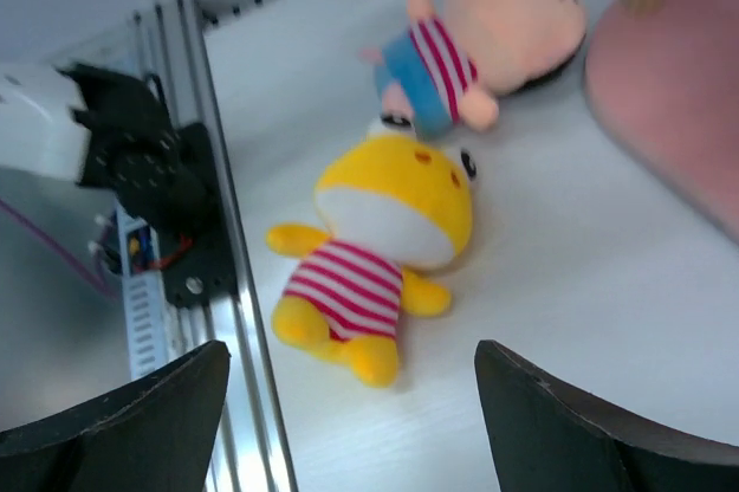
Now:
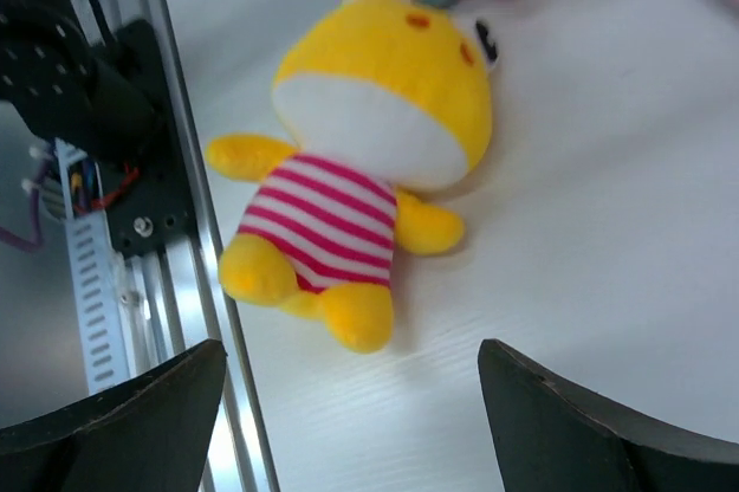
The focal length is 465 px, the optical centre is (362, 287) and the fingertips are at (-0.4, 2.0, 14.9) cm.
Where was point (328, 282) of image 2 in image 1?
[352, 334]
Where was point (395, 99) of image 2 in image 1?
[407, 209]
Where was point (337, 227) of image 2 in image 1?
[360, 294]
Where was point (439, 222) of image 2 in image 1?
[433, 293]
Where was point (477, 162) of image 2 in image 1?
[461, 250]
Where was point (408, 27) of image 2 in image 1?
[416, 161]
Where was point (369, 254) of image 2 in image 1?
[382, 315]
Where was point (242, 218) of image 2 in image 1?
[287, 284]
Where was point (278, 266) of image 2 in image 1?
[316, 321]
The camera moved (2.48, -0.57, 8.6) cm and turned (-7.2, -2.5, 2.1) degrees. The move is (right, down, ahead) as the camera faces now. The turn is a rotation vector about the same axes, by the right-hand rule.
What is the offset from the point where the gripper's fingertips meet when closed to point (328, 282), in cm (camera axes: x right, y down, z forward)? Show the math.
Match in image 1: (352, 334)
Lens distortion: small
With the camera's turn undone = (352, 334) rotated by (7.2, 2.5, -2.1) degrees = (373, 275)
Parallax in x = 373 − 328 = 45 px
Pixels from centre = 373 − 362 = 11 px
Depth = (focal length × move right − pixels from centre × move ahead) ÷ parallax = (465 × 2.48 − 11 × 8.6) ÷ 45 = (1153.2 − 94.6) ÷ 45 = 1058.6 ÷ 45 = 23.5 cm
Right of the camera = (x − centre x) × depth ÷ focal length = (328 − 362) × 23.5 ÷ 465 = -1.7 cm
Down from the camera = (y − centre y) × depth ÷ focal length = (282 − 287) × 23.5 ÷ 465 = -0.3 cm
Offset = (right, down, depth) − fingertips = (-1.7, -0.3, 23.5) − (-0.4, 2.0, 14.9) = (-1.3, -2.3, 8.6) cm
Between the fingers? no
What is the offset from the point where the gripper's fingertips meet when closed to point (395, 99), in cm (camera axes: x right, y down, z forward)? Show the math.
Match in image 1: (407, 209)
Lens distortion: small
With the camera's turn undone = (407, 209) rotated by (7.2, 2.5, -2.1) degrees = (425, 145)
Parallax in y = 145 − 99 = 46 px
Pixels from centre = 145 − 287 = -142 px
Depth = (focal length × move down − pixels from centre × move ahead) ÷ parallax = (465 × (-0.57) − (-142) × 8.6) ÷ 46 = (-265.05 − (-1221.2)) ÷ 46 = 956.15 ÷ 46 = 20.8 cm
Right of the camera = (x − centre x) × depth ÷ focal length = (395 − 362) × 20.8 ÷ 465 = 1.5 cm
Down from the camera = (y − centre y) × depth ÷ focal length = (99 − 287) × 20.8 ÷ 465 = -8.4 cm
Offset = (right, down, depth) − fingertips = (1.5, -8.4, 20.8) − (-0.4, 2.0, 14.9) = (1.9, -10.4, 5.9) cm
Between the fingers? no
